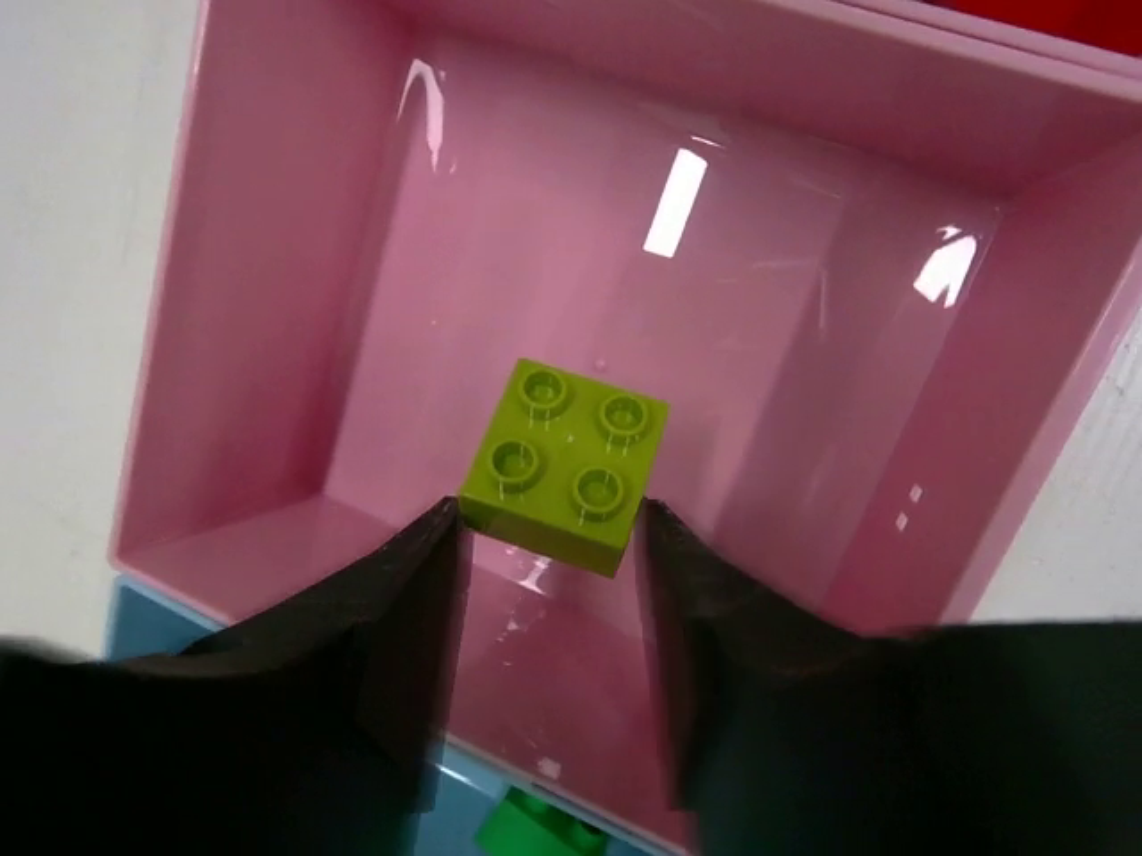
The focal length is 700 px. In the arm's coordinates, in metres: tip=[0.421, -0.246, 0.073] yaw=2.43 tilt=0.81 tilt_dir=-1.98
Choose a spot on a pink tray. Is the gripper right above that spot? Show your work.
Pink tray: at (843, 230)
Going straight down, the gripper lands at: (548, 513)
Gap right in the picture ≈ 0.059 m
Gap up in the picture ≈ 0.063 m
Picture right, in the arm's axes = (cos(yaw), sin(yaw)) = (cos(2.43), sin(2.43)) = (-0.757, 0.653)
Picture up, in the arm's axes = (-sin(yaw), cos(yaw)) = (-0.653, -0.757)
Move = gap right × picture right + gap up × picture up = 0.059 × (-0.757, 0.653) + 0.063 × (-0.653, -0.757) = (-0.086, -0.009) m
Target = tip + move = (0.421, -0.246) + (-0.086, -0.009) = (0.335, -0.255) m
Length of the move = √((-0.086)² + (-0.009)²) = 0.086 m
Lined up (within 0.02 m)? 0.086 ≥ 0.02, so no
